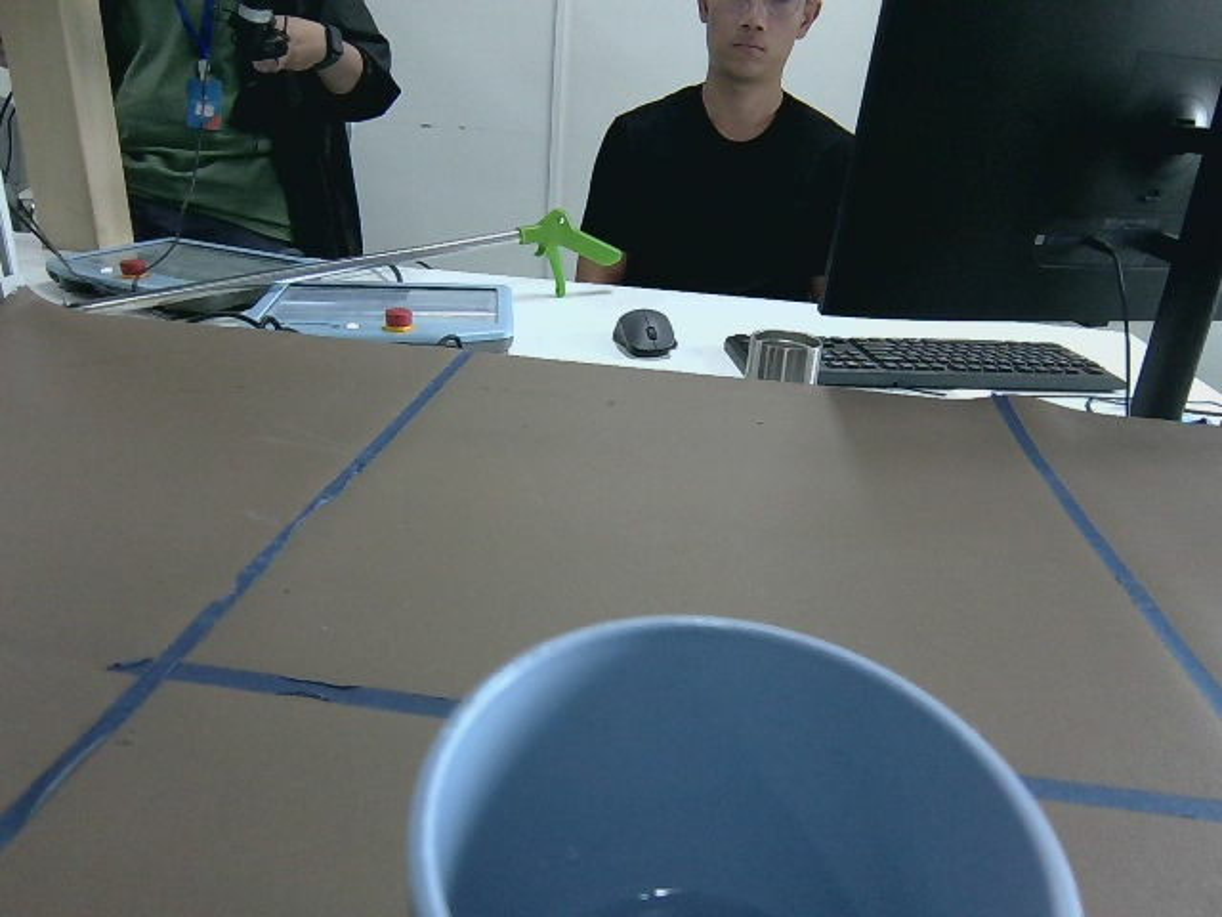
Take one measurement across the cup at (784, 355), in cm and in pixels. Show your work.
Real size ≈ 5.4 cm
Endpoints: (749, 352), (817, 359)
Size in the image = √((817 − 749)² + (359 − 352)²) = 68 px
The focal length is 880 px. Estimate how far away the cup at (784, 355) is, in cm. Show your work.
Depth = focal length × real size ÷ size in the image = 880 × 5.4 ÷ 68 = 69.9 cm
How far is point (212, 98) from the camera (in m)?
1.560
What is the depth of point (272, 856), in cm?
25.0
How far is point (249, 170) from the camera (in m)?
1.594
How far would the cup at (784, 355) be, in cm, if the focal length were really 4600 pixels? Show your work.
Depth = focal length × real size ÷ size in the image = 4600 × 5.4 ÷ 68 = 365.3 cm
